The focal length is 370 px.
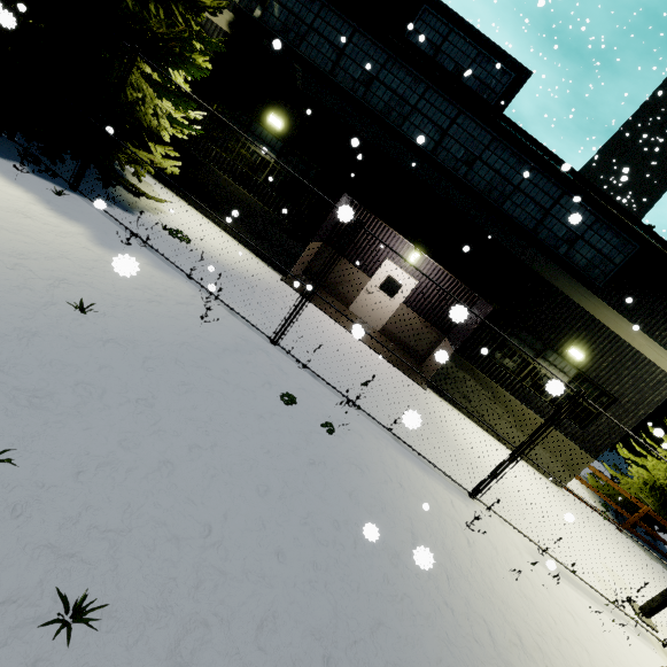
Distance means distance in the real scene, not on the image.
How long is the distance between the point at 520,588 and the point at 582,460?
812 cm

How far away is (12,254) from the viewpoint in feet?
16.7

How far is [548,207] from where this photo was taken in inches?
426

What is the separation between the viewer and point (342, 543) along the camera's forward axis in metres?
4.52

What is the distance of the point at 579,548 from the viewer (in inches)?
366

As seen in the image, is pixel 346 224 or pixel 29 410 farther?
pixel 346 224

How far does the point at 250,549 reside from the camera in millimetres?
3707

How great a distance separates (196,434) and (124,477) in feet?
3.42

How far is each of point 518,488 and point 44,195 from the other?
42.4 feet

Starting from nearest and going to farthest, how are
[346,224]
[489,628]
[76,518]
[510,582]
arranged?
[76,518], [489,628], [510,582], [346,224]

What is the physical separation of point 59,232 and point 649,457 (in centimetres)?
1993

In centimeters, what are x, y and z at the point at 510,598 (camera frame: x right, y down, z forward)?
(277, 414, 575)

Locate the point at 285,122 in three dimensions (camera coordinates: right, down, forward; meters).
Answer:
(-1.50, -6.58, 11.39)

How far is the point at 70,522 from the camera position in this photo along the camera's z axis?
9.72 feet

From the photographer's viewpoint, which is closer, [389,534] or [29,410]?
[29,410]

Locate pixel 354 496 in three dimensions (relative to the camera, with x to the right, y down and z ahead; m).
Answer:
(0.31, 2.38, 5.39)

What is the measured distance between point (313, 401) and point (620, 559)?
35.4 feet

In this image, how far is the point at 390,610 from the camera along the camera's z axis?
13.7ft

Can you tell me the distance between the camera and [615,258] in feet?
35.6

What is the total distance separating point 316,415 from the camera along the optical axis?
658 centimetres

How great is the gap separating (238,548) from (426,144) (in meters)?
11.4

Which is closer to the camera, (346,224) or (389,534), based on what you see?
(389,534)

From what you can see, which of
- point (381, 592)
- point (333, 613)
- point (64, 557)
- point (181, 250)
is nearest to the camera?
point (64, 557)
